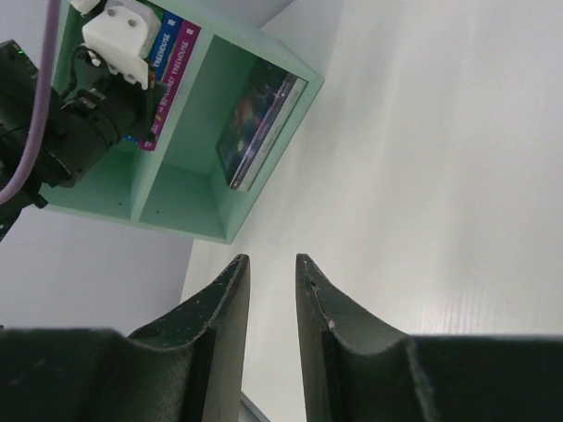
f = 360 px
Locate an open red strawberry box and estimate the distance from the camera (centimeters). open red strawberry box not found
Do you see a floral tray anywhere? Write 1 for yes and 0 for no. 0
Check whether the camera can see a shelf. Write 1 for yes and 0 for no. 1
Verify: pixel column 281, row 214 has smaller depth from the camera than pixel column 82, row 153. Write 1 for yes and 0 for no. 0
